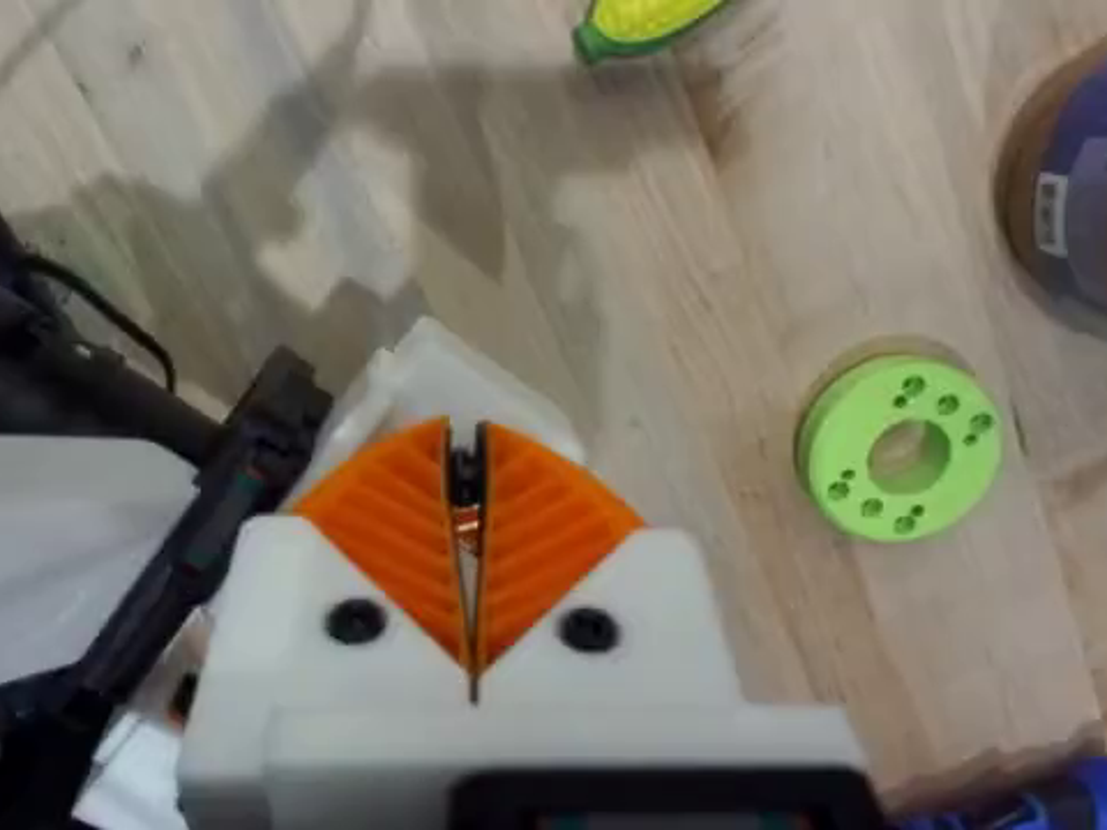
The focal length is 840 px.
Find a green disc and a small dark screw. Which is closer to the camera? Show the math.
Green disc: at (898, 450), depth ≈ 40.3 cm
Small dark screw: at (356, 619), depth ≈ 14.5 cm
Comparison: 14.5 < 40.3
Closer to the camera: small dark screw
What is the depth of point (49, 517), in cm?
16.2
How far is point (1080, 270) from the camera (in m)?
0.32
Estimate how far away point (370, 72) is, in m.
0.35
